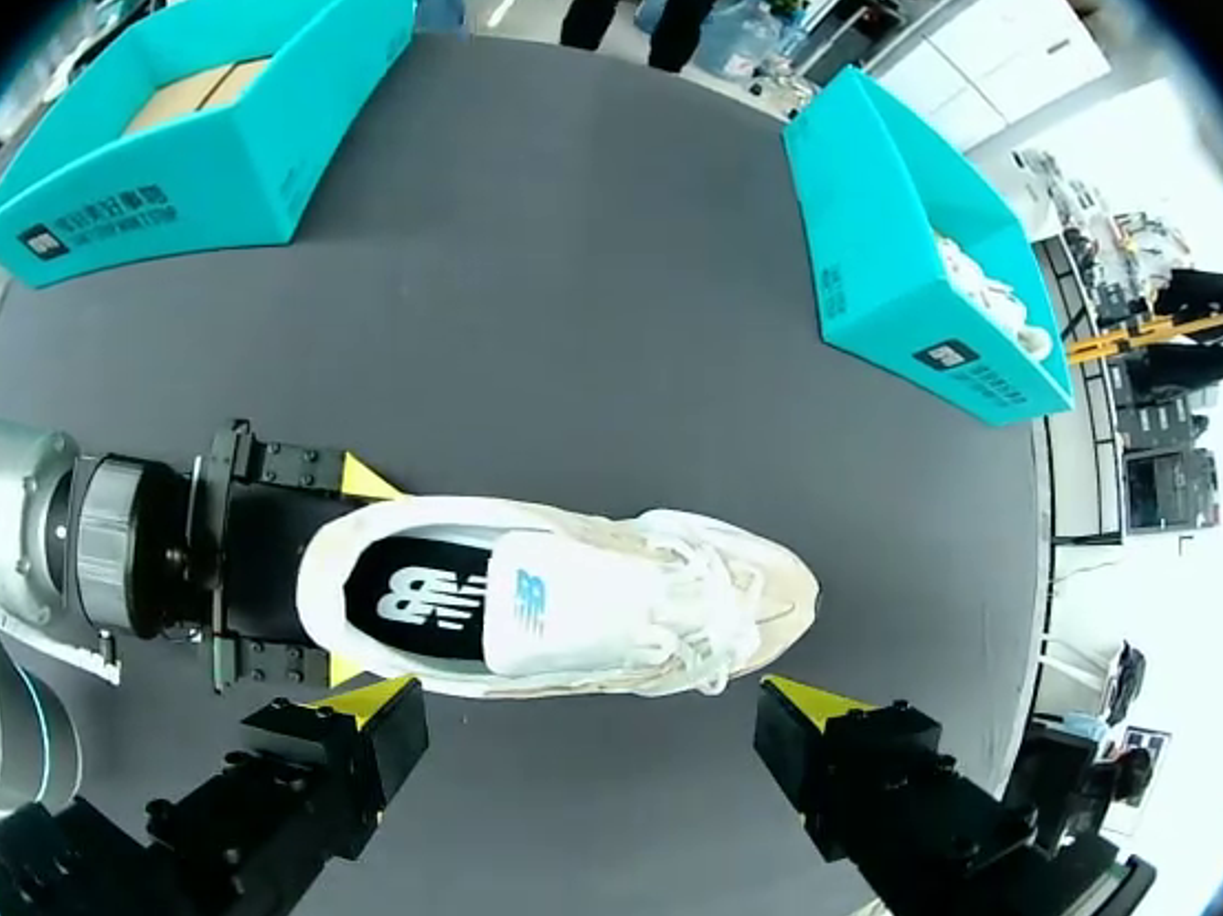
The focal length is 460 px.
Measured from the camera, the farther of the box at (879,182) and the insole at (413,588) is the box.
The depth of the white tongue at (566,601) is 18.9 centimeters.
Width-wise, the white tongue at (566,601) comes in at 6.9 centimeters.
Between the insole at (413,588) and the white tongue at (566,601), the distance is 8.4 centimeters.
